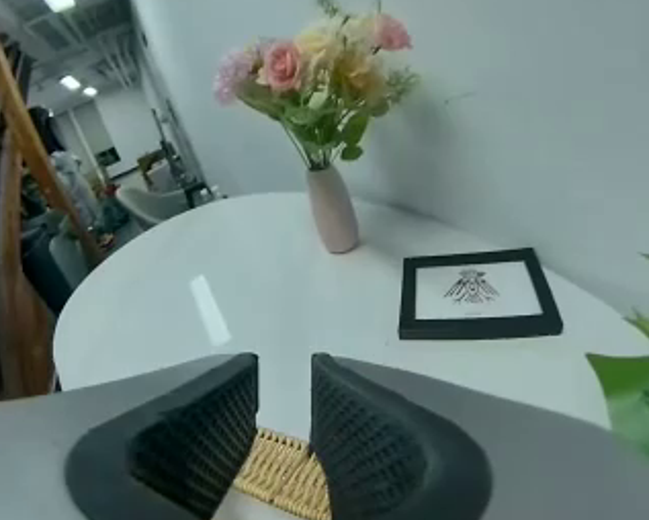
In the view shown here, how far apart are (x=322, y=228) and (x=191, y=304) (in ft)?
0.752

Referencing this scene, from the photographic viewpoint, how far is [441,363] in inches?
11.26

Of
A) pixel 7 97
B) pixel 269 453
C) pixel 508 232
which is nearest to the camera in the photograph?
pixel 269 453

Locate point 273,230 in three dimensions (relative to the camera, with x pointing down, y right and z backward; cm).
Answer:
(-5.4, -9.4, -56.6)

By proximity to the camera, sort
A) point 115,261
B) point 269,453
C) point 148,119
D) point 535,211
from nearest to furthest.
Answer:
point 269,453
point 535,211
point 115,261
point 148,119

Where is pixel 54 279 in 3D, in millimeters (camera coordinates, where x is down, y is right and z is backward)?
(203, -1798, -1659)

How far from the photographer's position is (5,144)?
1.514 m

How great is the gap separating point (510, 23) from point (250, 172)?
1.034 m

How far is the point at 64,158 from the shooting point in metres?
2.472

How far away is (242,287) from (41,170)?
2.778m

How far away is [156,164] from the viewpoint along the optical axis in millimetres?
3951

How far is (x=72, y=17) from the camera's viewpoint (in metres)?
2.079

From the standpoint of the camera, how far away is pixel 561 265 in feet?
1.025

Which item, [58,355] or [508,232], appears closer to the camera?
[508,232]

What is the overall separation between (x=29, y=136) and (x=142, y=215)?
6.455ft

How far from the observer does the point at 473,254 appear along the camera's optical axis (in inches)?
14.23

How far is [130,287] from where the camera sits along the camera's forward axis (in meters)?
0.529

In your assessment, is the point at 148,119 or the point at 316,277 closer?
the point at 316,277

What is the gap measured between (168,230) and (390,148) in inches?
21.86

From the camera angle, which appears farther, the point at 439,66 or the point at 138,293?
the point at 138,293

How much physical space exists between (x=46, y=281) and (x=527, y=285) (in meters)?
2.438

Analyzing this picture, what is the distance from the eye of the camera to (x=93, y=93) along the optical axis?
3.122m

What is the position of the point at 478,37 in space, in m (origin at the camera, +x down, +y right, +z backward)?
(-0.212, 0.161, -0.248)
